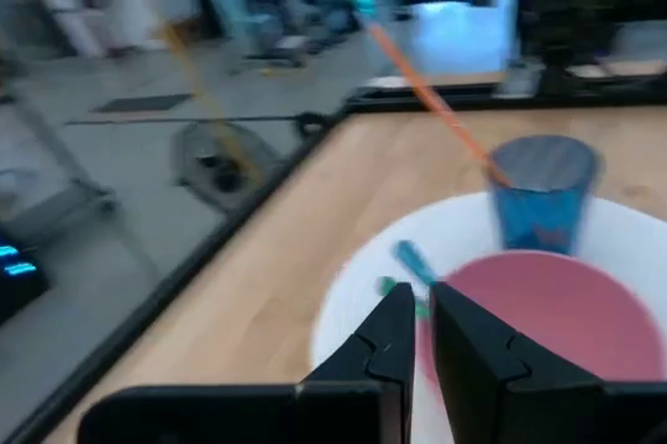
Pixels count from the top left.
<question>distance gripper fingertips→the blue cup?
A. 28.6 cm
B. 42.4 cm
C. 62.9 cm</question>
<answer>A.</answer>
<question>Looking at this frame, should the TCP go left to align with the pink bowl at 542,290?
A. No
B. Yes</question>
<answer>A.</answer>
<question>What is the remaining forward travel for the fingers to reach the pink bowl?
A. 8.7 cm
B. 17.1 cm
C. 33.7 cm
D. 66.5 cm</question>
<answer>B.</answer>
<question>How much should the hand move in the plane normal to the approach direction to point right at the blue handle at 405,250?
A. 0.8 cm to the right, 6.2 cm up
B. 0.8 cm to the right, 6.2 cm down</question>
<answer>B.</answer>
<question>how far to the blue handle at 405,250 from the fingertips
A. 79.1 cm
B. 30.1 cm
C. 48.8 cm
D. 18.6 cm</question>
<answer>D.</answer>
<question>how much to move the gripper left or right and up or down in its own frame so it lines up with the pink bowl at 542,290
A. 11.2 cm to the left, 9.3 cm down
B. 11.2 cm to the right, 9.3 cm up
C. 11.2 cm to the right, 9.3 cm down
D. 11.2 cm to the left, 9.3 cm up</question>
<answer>C.</answer>
